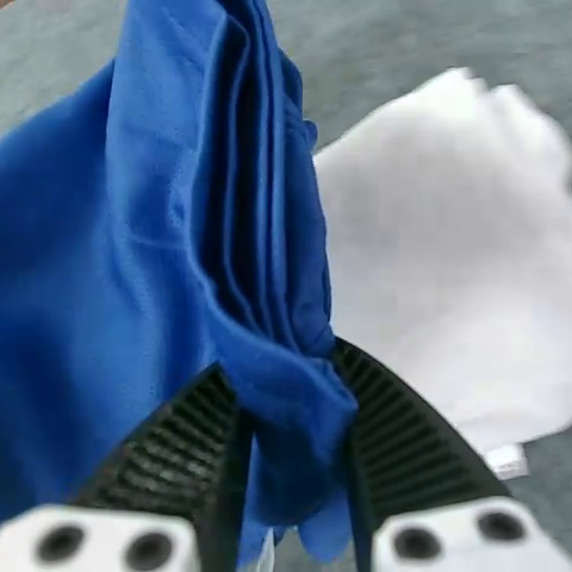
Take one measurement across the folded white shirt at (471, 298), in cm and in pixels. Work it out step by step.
Real size ≈ 14.8 cm
Opposite edges: (412, 90), (513, 442)
Apparent size = √((513 − 412)² + (442 − 90)²) = 366 px
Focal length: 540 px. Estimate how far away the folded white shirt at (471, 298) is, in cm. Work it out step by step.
Distance from the camera = focal length × real size ÷ apparent size = 540 × 14.8 ÷ 366 = 21.8 cm
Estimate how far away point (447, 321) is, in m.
0.222
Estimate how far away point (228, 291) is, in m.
0.106
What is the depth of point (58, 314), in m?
0.146
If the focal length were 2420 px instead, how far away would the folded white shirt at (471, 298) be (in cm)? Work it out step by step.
Distance from the camera = focal length × real size ÷ apparent size = 2420 × 14.8 ÷ 366 = 97.9 cm
